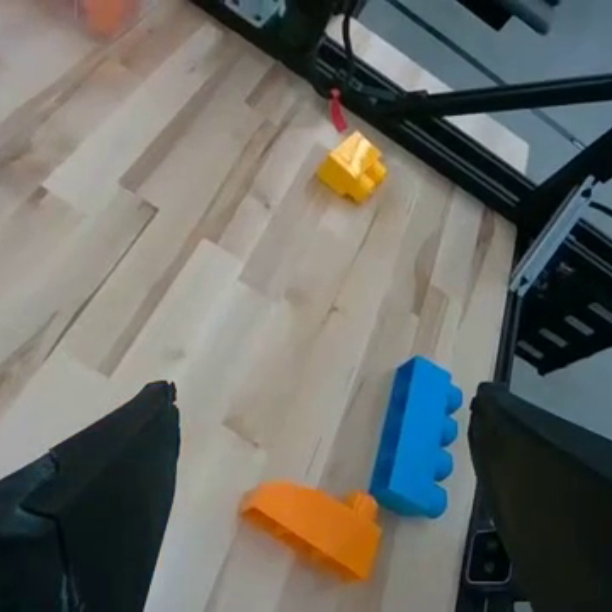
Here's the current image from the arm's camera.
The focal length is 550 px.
distance left right from fingers to the blue block at (413, 464)?
a. left by 9.7 centimetres b. right by 9.7 centimetres

b.

How far apart are the fingertips and the orange block at (327, 527)?
a. 8.2 centimetres b. 30.0 centimetres c. 12.7 centimetres d. 19.5 centimetres

b.

the depth at the blue block at (413, 464)?
a. 79.6 centimetres b. 43.5 centimetres

b.

by how far is the blue block at (413, 464) above or below the gripper axis in the wrist cam image
a. down by 20.7 centimetres b. up by 20.7 centimetres

a.

